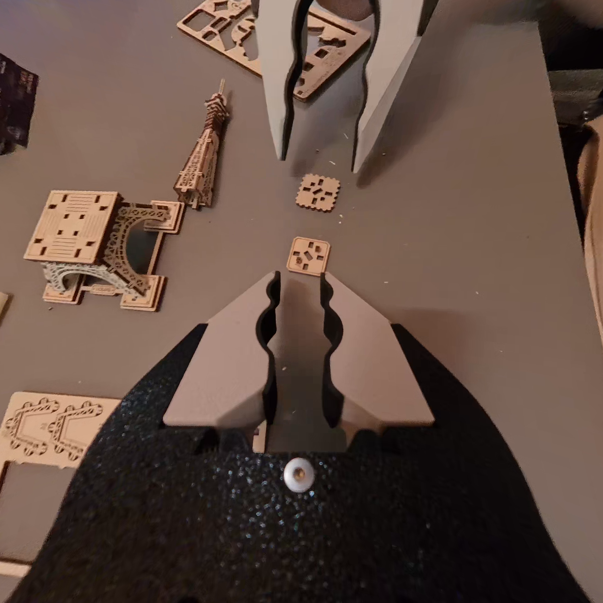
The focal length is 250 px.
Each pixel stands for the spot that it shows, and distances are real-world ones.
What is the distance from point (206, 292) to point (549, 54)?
15.36 inches

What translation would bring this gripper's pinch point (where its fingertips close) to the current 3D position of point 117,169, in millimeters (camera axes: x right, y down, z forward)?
(-150, -93, 54)

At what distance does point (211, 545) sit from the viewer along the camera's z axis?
0.136ft

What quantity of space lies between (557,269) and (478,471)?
0.551ft

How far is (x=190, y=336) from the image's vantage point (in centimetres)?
9.0

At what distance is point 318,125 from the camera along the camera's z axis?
7.95 inches

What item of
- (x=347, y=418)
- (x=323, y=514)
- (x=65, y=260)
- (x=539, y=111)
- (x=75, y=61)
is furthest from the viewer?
(x=75, y=61)

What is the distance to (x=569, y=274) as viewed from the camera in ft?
0.510

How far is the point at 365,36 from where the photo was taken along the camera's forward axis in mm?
220

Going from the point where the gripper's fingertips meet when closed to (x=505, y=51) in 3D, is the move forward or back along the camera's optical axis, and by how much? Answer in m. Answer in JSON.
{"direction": "forward", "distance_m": 0.052}

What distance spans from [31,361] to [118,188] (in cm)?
13.8

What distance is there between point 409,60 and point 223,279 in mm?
159

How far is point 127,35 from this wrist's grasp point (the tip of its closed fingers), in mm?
316

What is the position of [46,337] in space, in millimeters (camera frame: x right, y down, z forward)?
(-174, 24, 172)

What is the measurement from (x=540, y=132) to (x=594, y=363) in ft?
0.533

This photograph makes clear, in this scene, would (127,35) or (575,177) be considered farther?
(127,35)

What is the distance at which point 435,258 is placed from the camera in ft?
0.543

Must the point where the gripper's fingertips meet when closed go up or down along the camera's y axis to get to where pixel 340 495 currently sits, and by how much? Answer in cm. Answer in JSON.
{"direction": "down", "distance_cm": 5.1}

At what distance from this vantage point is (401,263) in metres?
0.166

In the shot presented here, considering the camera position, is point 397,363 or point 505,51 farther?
point 505,51

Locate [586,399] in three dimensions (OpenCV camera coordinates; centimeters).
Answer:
(15.5, 5.3, 13.7)

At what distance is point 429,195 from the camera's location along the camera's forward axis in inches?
7.00

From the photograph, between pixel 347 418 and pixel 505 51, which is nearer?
pixel 347 418

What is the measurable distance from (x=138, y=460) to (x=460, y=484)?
69 millimetres

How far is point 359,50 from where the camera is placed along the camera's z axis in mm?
219

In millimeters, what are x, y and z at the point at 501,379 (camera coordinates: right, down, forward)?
(113, 44, 143)

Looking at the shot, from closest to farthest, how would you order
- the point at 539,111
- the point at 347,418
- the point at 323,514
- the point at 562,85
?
the point at 323,514 → the point at 347,418 → the point at 539,111 → the point at 562,85
